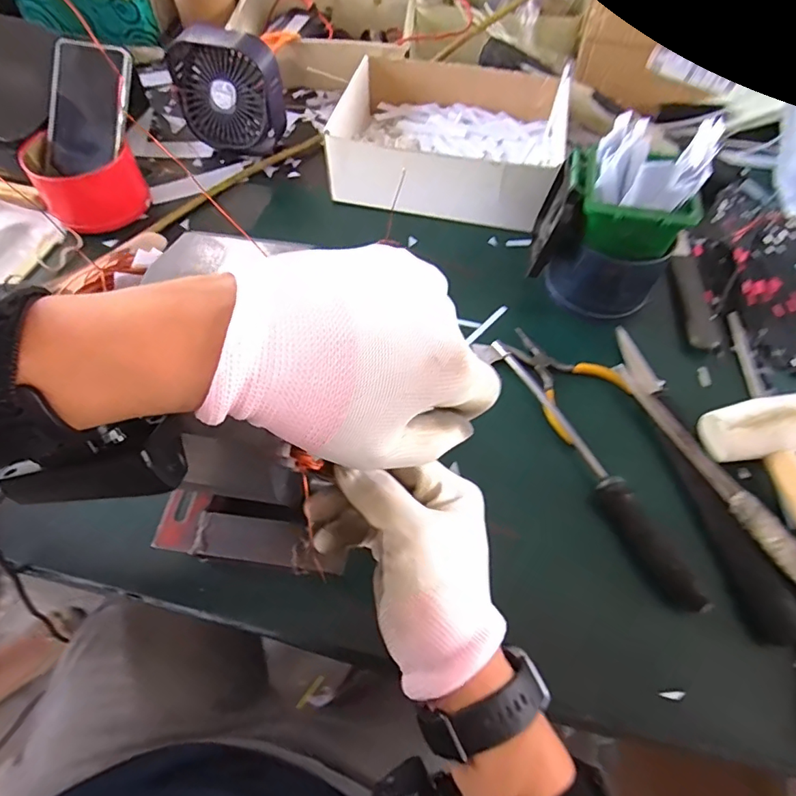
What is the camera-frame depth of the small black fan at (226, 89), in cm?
58.3
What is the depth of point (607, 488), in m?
0.387
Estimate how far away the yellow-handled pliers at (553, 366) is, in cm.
45.0
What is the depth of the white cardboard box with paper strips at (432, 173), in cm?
56.9
